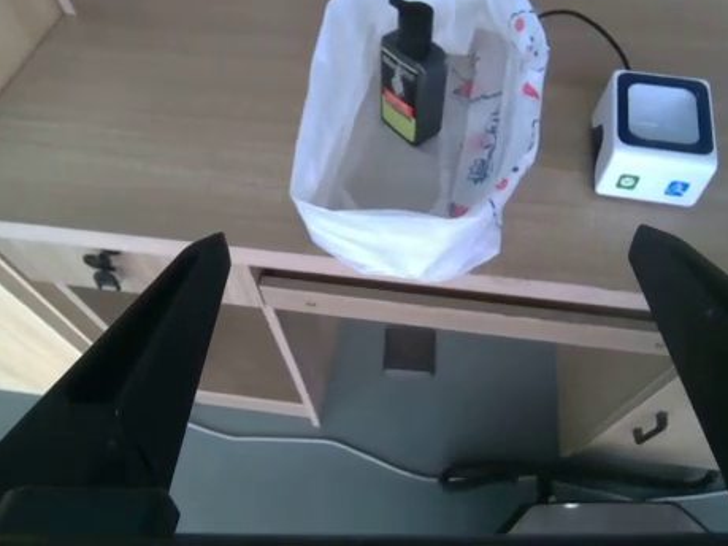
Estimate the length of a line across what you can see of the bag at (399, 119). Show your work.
True size ≈ 19.1 cm
Opposite edges: (305, 107), (538, 137)
Size in pixels = √((538 − 305)² + (137 − 107)²) = 235 px
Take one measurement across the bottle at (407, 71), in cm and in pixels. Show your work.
True size ≈ 6.2 cm
Opposite edges: (381, 71), (446, 71)
Size in pixels = 446 − 381 = 65 px
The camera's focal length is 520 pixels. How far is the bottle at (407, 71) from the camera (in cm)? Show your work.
Depth = focal length × true size ÷ size in pixels = 520 × 6.2 ÷ 65 = 49.6 cm
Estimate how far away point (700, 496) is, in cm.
100.6
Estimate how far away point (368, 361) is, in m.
1.154
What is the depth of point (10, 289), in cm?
63.2
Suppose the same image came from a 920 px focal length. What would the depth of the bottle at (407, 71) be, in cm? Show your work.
Depth = focal length × true size ÷ size in pixels = 920 × 6.2 ÷ 65 = 87.8 cm
